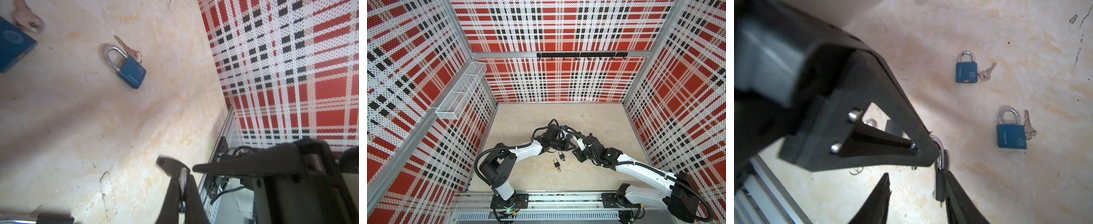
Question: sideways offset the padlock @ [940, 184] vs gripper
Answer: Something like 17 millimeters right.

